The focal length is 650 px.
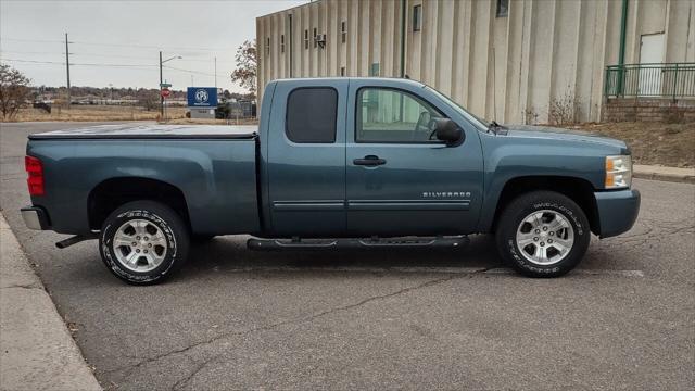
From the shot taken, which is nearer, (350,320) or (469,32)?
(350,320)

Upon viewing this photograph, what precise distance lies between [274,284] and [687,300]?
3.54m

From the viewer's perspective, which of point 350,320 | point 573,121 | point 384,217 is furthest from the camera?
point 573,121

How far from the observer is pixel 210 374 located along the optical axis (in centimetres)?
399

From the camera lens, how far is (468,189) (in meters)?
5.86

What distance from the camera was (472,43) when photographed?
29656 mm

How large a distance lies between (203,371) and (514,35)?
2610cm

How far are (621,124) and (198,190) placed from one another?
2005cm

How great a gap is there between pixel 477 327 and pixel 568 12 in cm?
2343

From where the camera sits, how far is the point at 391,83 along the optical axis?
6070 millimetres

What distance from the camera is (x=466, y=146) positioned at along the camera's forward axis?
587 centimetres

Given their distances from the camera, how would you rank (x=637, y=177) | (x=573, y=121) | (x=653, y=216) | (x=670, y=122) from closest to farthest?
(x=653, y=216) → (x=637, y=177) → (x=670, y=122) → (x=573, y=121)

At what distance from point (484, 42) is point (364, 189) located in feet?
82.0

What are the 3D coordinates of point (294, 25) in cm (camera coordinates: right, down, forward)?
(-382, -1232, 4694)

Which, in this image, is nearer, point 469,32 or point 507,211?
point 507,211

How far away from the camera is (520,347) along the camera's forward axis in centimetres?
434

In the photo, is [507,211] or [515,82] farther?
[515,82]

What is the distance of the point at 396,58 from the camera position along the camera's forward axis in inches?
1388

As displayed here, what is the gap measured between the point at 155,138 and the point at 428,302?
2825mm

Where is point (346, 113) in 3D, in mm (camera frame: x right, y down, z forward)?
(-5, -755, 5965)

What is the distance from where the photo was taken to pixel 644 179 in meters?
14.6

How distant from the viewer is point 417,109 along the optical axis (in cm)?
604

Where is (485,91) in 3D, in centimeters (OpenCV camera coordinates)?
(628, -471, 2938)
